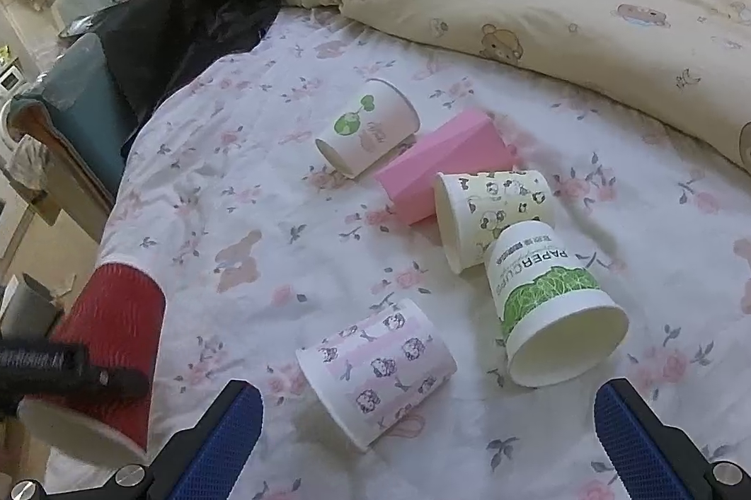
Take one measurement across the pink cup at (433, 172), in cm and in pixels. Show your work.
Real span ≈ 9.5 cm
Opposite edges: (390, 199), (498, 132)
Span in the image = sqrt((498 - 390)^2 + (199 - 132)^2) = 127 px
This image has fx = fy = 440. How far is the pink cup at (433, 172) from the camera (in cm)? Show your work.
Distance = focal length * real span / span in the image = 440 * 9.5 / 127 = 32.9 cm
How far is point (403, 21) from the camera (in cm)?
50.5
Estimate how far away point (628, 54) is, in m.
0.31
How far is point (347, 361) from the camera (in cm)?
21.4
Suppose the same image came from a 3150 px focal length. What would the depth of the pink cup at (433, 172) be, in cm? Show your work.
Distance = focal length * real span / span in the image = 3150 * 9.5 / 127 = 235.6 cm
